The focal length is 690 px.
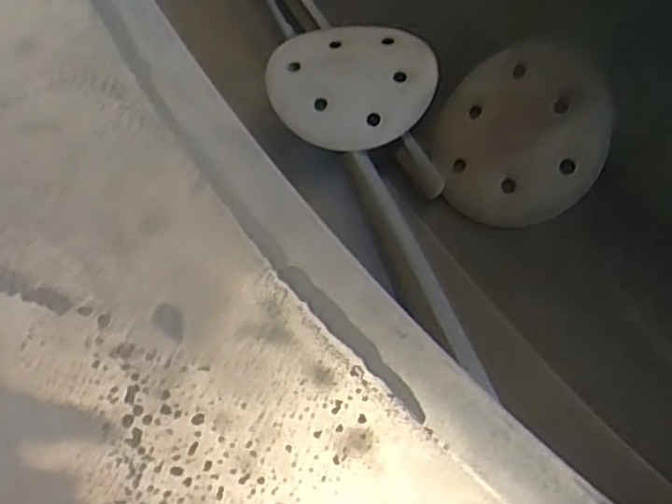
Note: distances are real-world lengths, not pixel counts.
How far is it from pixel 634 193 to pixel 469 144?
0.114 metres

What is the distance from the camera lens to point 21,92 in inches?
18.86

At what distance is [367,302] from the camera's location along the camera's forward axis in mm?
417

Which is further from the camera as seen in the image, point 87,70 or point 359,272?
point 87,70

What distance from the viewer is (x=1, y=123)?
0.467 m

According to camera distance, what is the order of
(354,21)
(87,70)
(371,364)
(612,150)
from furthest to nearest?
(354,21) → (87,70) → (612,150) → (371,364)

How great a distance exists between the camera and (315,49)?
51.9 centimetres

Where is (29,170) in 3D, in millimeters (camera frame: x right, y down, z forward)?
(-200, -53, 450)

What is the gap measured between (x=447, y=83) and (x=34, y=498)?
380 millimetres

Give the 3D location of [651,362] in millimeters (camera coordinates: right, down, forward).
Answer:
(196, 69, 428)

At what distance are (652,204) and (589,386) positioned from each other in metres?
0.122

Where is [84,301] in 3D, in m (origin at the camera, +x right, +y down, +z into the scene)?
(-0.150, 0.030, 0.412)

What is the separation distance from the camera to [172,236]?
429 mm

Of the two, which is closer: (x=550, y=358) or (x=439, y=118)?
(x=550, y=358)

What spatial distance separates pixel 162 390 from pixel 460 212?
235mm

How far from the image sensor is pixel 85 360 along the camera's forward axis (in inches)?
15.62

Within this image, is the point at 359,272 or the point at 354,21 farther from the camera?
the point at 354,21

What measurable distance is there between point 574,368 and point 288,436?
19.4 centimetres

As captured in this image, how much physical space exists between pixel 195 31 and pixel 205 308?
33.5 centimetres

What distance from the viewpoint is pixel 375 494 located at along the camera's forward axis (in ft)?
1.203

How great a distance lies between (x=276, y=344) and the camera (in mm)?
400

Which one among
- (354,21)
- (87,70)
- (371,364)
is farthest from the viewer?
(354,21)

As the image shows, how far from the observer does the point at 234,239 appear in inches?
16.76
